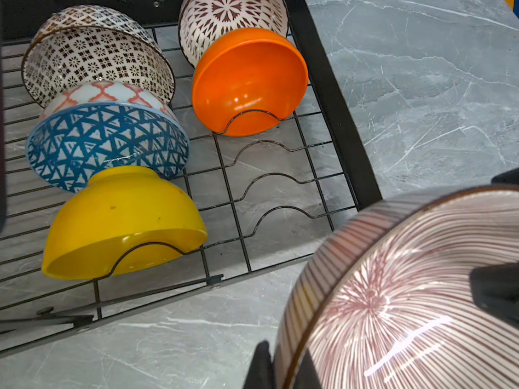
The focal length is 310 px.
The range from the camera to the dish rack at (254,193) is 13 in.
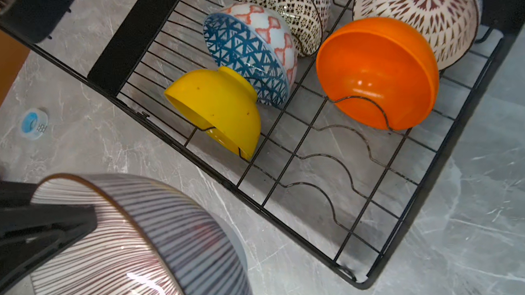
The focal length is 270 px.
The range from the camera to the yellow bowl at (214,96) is 10 in.
